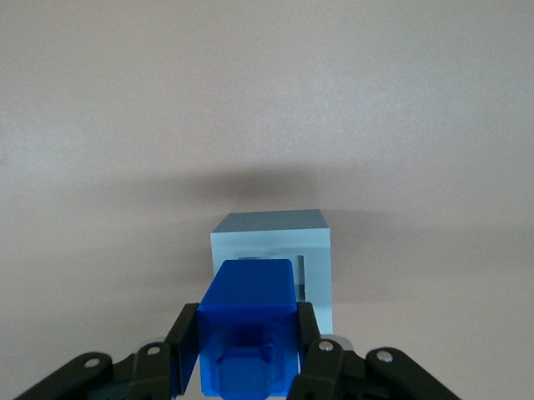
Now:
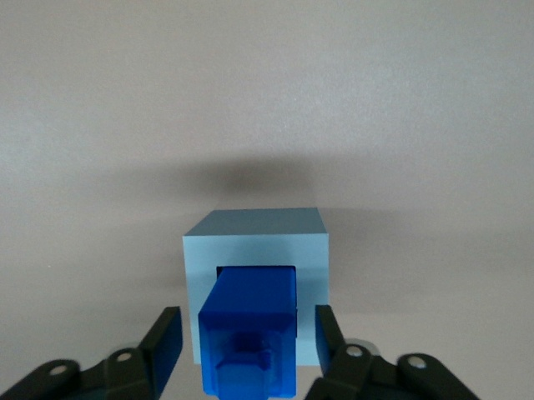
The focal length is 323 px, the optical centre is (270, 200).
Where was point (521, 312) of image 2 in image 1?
[498, 302]
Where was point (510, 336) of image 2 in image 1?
[489, 323]
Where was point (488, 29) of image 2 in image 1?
[466, 61]
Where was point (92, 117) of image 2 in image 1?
[129, 131]
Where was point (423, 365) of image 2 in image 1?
on the gripper
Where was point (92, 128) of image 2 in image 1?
[129, 141]
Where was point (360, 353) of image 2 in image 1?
on the gripper
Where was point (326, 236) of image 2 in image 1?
[328, 230]
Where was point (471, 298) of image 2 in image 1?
[455, 290]
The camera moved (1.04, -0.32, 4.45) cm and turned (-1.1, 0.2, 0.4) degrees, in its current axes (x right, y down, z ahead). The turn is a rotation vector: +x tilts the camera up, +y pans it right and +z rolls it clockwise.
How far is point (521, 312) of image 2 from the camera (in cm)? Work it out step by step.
Match in image 1: (498, 302)
Lens distortion: small
Corrected for the turn = (498, 302) rotated by (1.1, -0.2, -0.4) degrees = (496, 293)
Shift in x = 496 - 521 = -25 px
Pixels from centre = 496 - 270 = 226 px
Depth = (focal length · move right - pixels from centre · move ahead) / shift = (323 · 1.04 - 226 · 4.45) / (-25) = (335.92 - 1005.7) / (-25) = -669.78 / (-25) = 26.8 cm
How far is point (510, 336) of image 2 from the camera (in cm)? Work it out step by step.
Match in image 1: (489, 323)
Lens distortion: small
Corrected for the turn = (489, 323) rotated by (1.1, -0.2, -0.4) degrees = (487, 314)
Shift in x = 487 - 510 = -23 px
Pixels from centre = 487 - 270 = 217 px
Depth = (focal length · move right - pixels from centre · move ahead) / shift = (323 · 1.04 - 217 · 4.45) / (-23) = (335.92 - 965.65) / (-23) = -629.73 / (-23) = 27.4 cm
